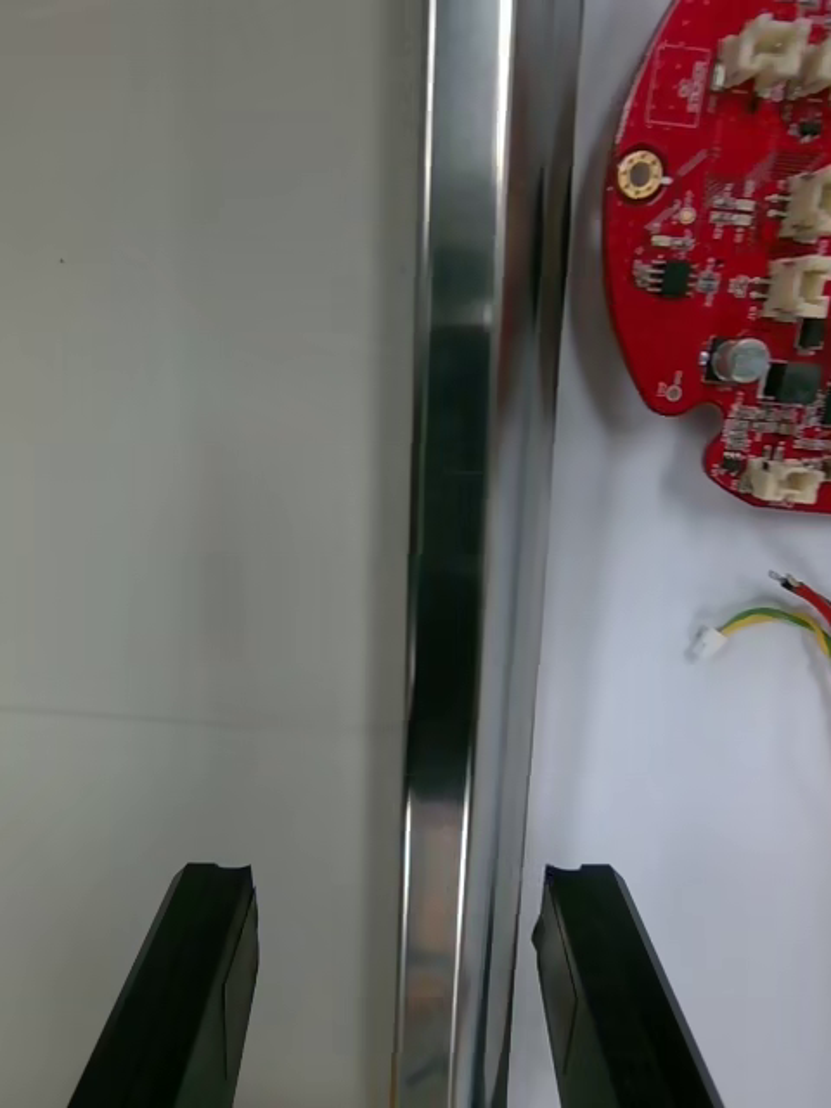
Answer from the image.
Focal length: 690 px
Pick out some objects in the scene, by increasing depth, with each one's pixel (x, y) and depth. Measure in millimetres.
red circuit board: [702, 170], 95 mm
thin multicolored wire: [747, 618], 124 mm

